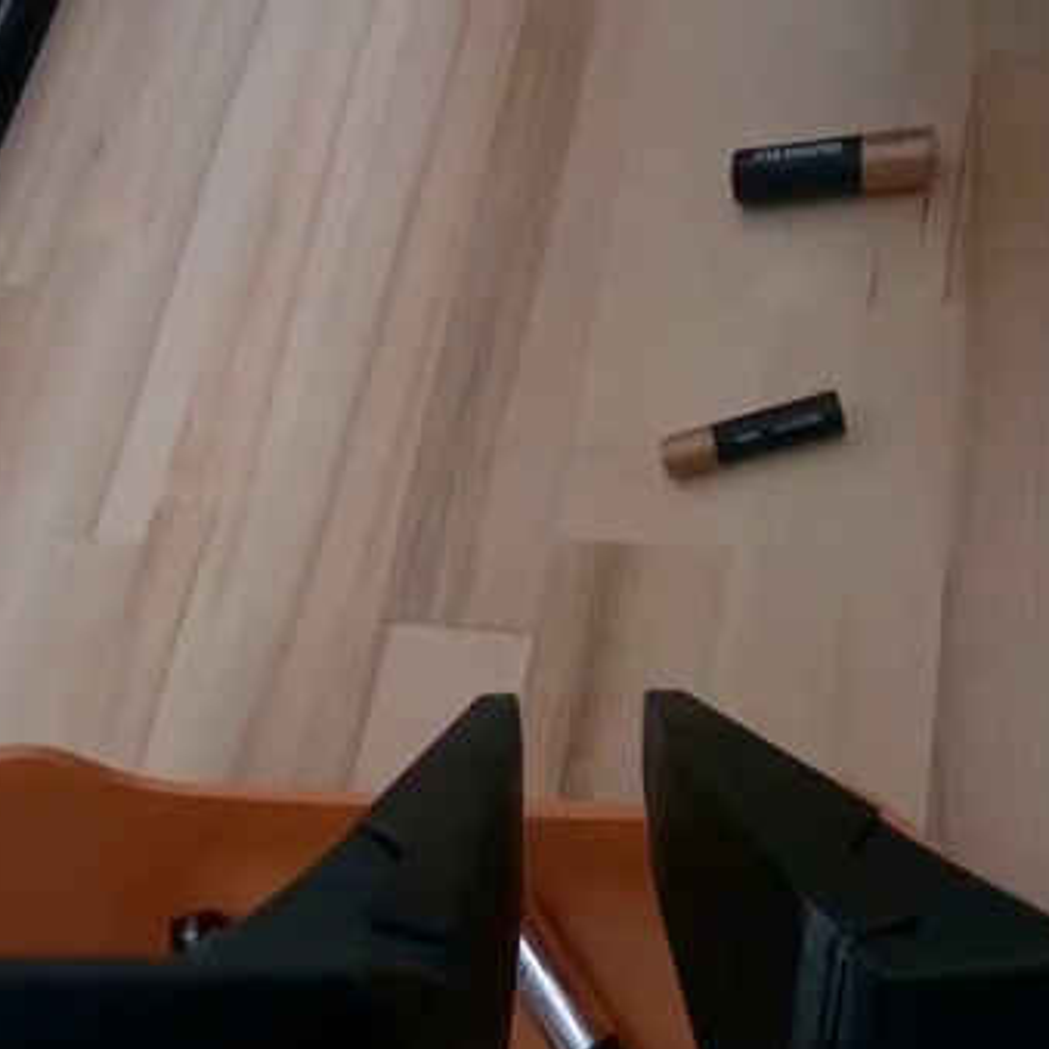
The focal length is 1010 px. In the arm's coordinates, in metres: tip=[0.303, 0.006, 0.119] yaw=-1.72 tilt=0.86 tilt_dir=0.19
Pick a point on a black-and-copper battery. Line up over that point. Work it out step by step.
Black-and-copper battery: pixel (886, 159)
Spot straight below the gripper: (735, 887)
Gap right in the picture ~ 0.059 m
Gap up in the picture ~ 0.165 m
Picture right, in the arm's axes = (cos(yaw), sin(yaw)) = (cos(-1.72), sin(-1.72)) = (-0.149, -0.989)
Picture up, in the arm's axes = (-sin(yaw), cos(yaw)) = (0.989, -0.149)
Move = gap right * picture right + gap up * picture up = 0.059 * (-0.149, -0.989) + 0.165 * (0.989, -0.149) = (0.154, -0.083) m
New position = tip + move = (0.303, 0.006) + (0.154, -0.083) = (0.457, -0.077) m
Distance to move = sqrt(0.154**2 + (-0.083)**2) = 0.175 m
Lined up before the move (within 0.02 m)? 0.175 >= 0.02, so no
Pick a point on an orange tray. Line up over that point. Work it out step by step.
Orange tray: pixel (69, 852)
Spot straight below the gripper: (735, 887)
Gap right in the picture ~ -0.139 m
Gap up in the picture ~ 0.009 m
Picture right, in the arm's axes = (cos(yaw), sin(yaw)) = (cos(-1.72), sin(-1.72)) = (-0.149, -0.989)
Picture up, in the arm's axes = (-sin(yaw), cos(yaw)) = (0.989, -0.149)
Move = gap right * picture right + gap up * picture up = -0.139 * (-0.149, -0.989) + 0.009 * (0.989, -0.149) = (0.030, 0.136) m
New position = tip + move = (0.303, 0.006) + (0.030, 0.136) = (0.333, 0.142) m
Distance to move = sqrt(0.030**2 + 0.136**2) = 0.139 m
Lined up before the move (within 0.02 m)? 0.139 >= 0.02, so no
